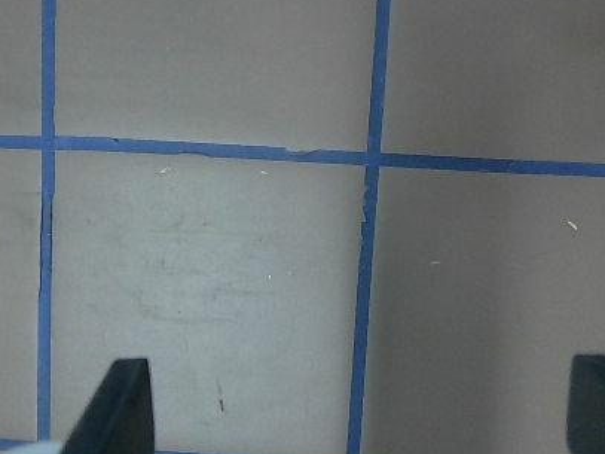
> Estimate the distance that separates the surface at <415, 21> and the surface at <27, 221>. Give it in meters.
Estimated: 0.320 m.
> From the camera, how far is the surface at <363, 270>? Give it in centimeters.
Depth: 51.4 cm.
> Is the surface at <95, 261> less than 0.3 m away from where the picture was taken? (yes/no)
No
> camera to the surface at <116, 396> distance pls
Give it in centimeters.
I'd estimate 12.7 cm.
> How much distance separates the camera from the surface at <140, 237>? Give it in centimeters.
I'd say 51.8 cm.
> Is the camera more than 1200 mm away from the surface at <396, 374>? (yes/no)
No
